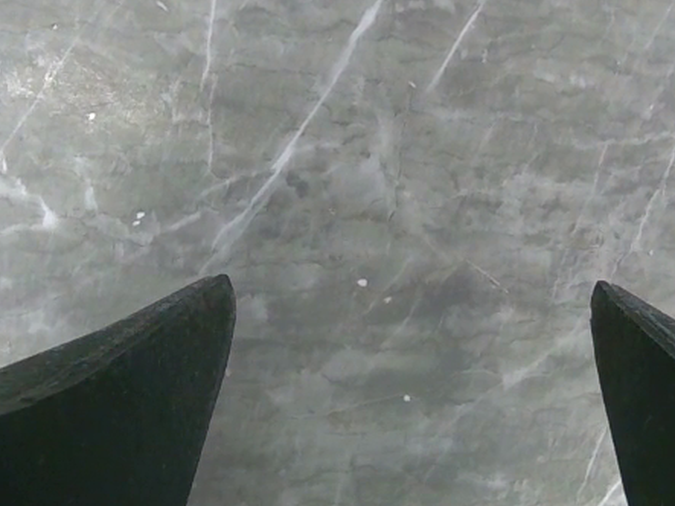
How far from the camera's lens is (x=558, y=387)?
247mm

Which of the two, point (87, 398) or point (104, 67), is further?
point (104, 67)

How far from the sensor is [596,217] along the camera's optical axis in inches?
9.55

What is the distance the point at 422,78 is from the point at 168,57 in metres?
0.080

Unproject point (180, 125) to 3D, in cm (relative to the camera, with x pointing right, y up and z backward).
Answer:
(-4.6, 3.8, -20.3)

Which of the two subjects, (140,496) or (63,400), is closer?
(63,400)

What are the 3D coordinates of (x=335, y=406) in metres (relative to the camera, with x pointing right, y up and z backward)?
(0.000, -0.051, -0.225)

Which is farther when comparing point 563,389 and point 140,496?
point 563,389

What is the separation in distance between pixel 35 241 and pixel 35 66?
0.159ft

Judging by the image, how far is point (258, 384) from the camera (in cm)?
21.8

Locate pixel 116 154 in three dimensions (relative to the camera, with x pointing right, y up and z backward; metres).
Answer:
(-0.063, 0.029, -0.200)

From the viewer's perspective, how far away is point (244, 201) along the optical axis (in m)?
0.210

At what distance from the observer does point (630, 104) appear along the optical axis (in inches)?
9.47

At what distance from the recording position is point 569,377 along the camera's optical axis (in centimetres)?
24.8

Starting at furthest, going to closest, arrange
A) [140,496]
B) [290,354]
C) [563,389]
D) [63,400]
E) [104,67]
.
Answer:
[563,389]
[290,354]
[104,67]
[140,496]
[63,400]

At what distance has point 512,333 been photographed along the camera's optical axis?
0.784 ft

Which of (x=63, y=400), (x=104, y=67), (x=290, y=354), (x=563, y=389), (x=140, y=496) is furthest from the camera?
(x=563, y=389)

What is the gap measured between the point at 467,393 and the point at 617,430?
0.114 m

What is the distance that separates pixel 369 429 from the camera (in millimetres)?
230

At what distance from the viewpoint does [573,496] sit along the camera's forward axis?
25.4 cm

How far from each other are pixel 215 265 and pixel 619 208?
15.2 cm

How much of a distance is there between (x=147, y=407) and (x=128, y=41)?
12.3 cm
